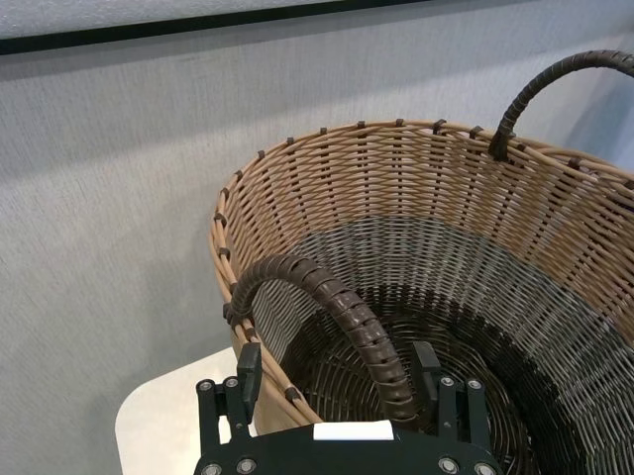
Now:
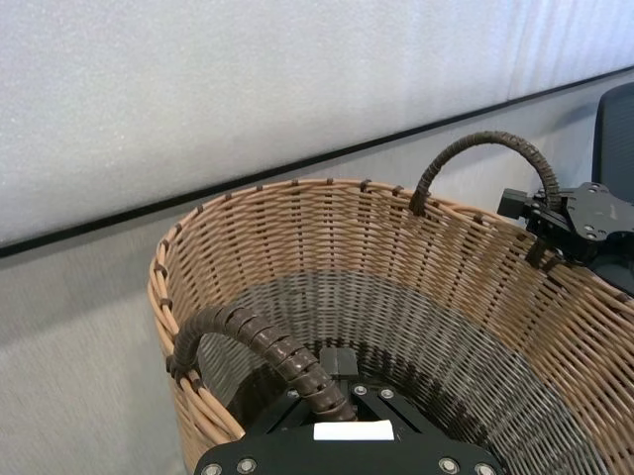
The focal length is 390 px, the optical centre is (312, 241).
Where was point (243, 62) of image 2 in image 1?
out of view
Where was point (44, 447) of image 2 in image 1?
[36, 310]
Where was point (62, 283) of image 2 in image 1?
[43, 119]
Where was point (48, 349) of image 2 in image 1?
[31, 200]
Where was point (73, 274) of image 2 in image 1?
[56, 109]
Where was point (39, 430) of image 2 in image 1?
[29, 291]
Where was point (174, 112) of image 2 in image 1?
out of view
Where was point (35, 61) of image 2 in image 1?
out of view
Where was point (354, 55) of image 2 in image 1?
out of view
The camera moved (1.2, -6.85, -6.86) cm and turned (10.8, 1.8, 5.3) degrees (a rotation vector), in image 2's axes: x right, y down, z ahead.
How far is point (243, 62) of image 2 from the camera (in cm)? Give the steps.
In image 1: out of view, so can't triangulate
Depth ≈ 43.0 cm
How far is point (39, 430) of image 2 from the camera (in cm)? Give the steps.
In image 1: (29, 291)
Lens distortion: small
Without the rotation = (29, 291) rotated by (-10.8, -1.8, -5.3) degrees = (5, 400)
Parallax in x = 5 − 39 = -34 px
Pixels from centre = 5 − 312 = -307 px
Depth = (focal length × move right − pixels from centre × move ahead) ÷ parallax = (390 × 1.2 − (-307) × (-6.86)) ÷ (-34) = (468 − 2106.02) ÷ (-34) = -1638.02 ÷ (-34) = 48.2 cm
